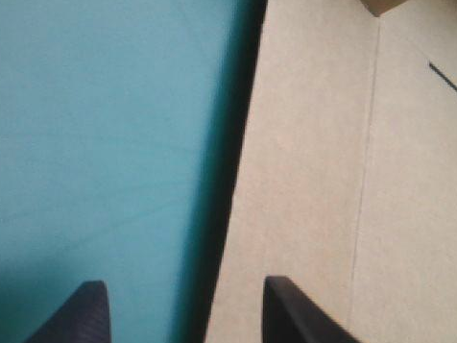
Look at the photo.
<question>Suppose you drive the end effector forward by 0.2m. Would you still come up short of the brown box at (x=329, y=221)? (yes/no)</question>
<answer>No</answer>
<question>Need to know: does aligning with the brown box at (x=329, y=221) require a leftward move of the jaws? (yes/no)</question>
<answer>No</answer>
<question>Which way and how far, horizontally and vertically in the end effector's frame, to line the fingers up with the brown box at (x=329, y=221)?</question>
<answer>Right: 0.077m and down: 0.033m</answer>
